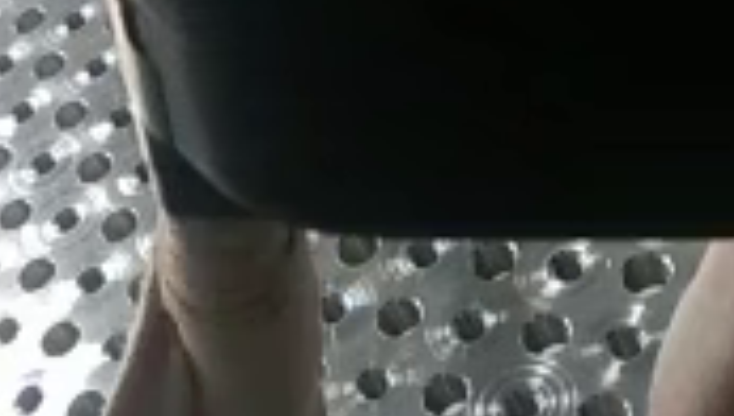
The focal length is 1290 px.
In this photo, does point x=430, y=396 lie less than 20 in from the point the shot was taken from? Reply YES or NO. YES
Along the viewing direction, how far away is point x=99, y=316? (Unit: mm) around 256 mm
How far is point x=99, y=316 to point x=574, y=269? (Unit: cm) around 9.5 cm
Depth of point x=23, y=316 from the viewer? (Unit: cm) around 26.3 cm
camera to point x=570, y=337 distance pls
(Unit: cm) around 21.4 cm
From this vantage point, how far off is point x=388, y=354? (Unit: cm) around 22.5 cm
